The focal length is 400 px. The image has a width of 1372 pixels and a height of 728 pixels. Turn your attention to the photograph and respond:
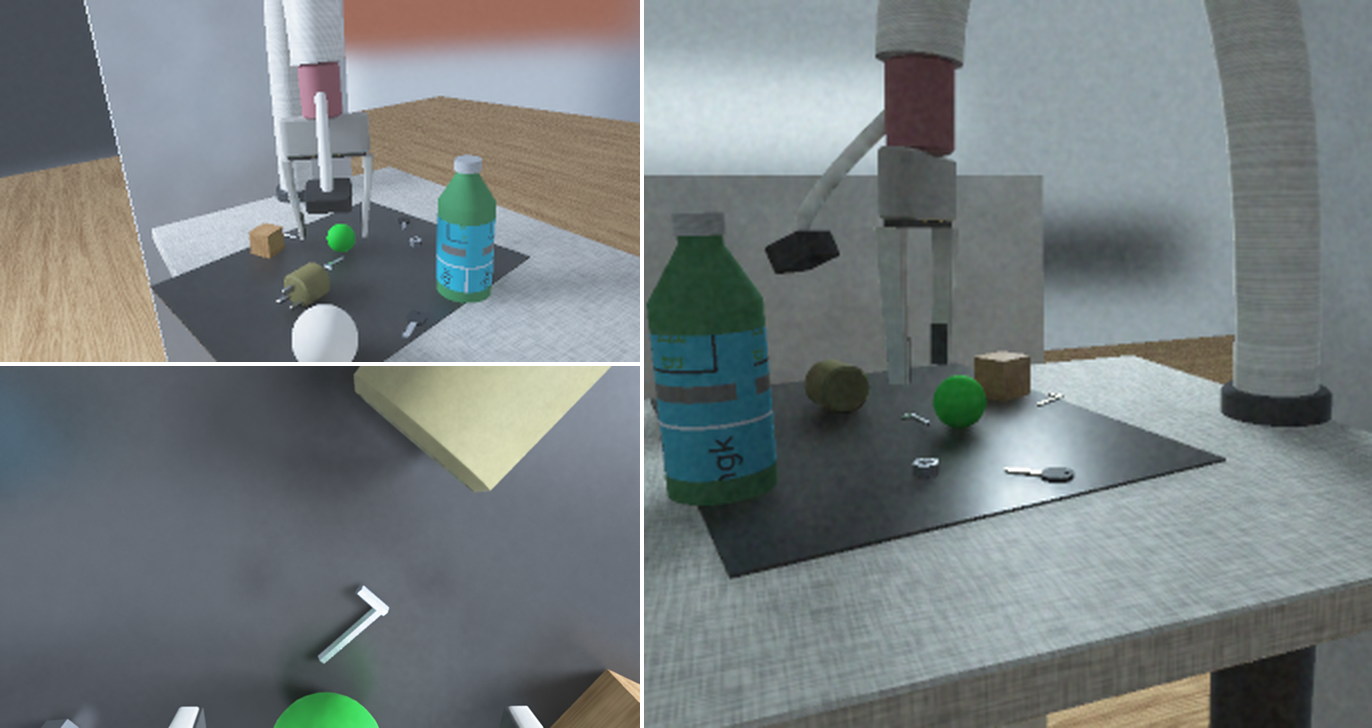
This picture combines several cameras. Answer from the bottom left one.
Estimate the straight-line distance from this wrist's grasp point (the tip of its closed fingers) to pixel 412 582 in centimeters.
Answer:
5.4

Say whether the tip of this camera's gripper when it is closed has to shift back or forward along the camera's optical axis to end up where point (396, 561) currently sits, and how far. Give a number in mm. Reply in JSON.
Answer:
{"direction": "forward", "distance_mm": 27}

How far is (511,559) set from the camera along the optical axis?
0.140 m

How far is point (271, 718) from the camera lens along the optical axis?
0.554ft

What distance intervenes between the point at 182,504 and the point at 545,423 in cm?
10.6

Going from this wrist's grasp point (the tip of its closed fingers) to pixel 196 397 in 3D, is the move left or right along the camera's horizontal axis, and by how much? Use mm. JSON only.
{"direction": "left", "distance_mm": 46}

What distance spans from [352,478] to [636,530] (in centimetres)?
9.7

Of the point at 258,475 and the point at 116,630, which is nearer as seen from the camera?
the point at 258,475

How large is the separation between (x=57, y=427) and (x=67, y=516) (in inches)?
1.15

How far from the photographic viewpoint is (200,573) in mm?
144

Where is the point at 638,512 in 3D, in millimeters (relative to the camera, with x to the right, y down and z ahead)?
(104, -11, 133)

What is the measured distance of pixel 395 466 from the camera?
0.128m

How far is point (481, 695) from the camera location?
163mm

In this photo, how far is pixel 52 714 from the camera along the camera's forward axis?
0.170m

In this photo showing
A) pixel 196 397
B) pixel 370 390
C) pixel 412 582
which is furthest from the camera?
pixel 412 582

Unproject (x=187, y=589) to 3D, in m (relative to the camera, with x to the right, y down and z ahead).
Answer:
(-0.048, 0.015, 0.146)

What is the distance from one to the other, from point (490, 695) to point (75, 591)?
0.164 metres

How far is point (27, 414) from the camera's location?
0.124 m

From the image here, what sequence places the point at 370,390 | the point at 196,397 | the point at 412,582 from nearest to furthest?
the point at 370,390, the point at 196,397, the point at 412,582

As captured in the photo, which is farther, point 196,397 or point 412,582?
point 412,582

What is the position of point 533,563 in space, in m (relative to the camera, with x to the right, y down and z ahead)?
(0.074, 0.006, 0.140)

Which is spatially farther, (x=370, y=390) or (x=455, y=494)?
(x=455, y=494)

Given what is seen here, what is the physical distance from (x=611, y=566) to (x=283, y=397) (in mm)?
124

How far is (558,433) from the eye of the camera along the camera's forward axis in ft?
0.405

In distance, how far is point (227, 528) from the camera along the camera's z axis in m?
0.137

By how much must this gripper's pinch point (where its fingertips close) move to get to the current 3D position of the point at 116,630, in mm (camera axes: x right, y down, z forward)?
(-86, -19, 39)

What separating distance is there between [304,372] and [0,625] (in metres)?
0.146
